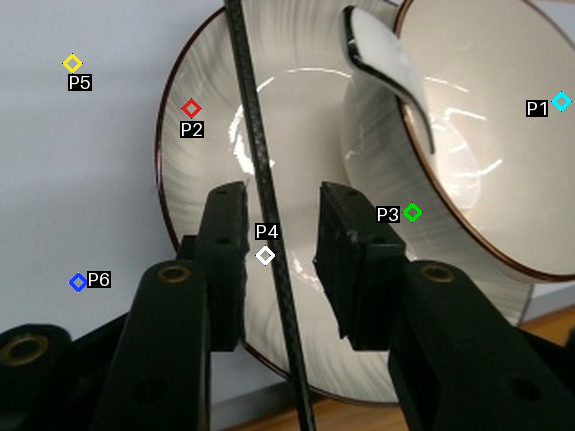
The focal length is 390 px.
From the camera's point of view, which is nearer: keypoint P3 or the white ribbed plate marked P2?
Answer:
keypoint P3
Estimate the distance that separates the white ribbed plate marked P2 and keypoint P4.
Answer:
Looks like 6.5 cm.
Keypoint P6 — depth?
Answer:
I'd say 13.5 cm.
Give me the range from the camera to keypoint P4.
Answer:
I'd estimate 15.9 cm.
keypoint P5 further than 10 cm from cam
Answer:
yep
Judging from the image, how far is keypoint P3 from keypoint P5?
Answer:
Approximately 14.4 cm.
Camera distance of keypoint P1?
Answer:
Its depth is about 16.9 cm.
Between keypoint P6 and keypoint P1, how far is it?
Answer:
Estimated: 20.4 cm.
